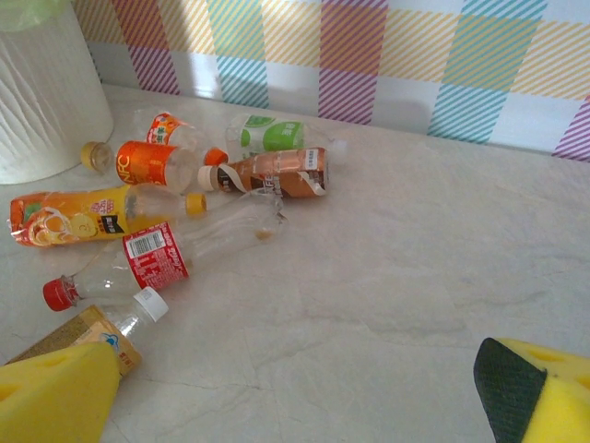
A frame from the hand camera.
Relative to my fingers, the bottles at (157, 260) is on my left.
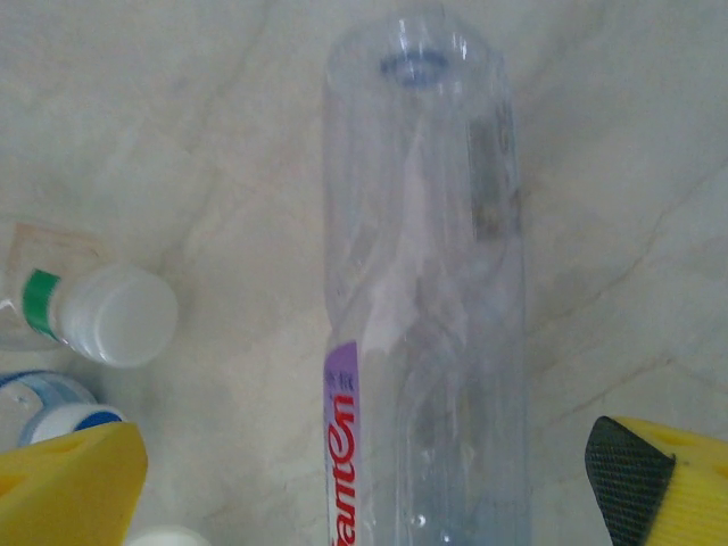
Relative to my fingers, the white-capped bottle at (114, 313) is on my left.
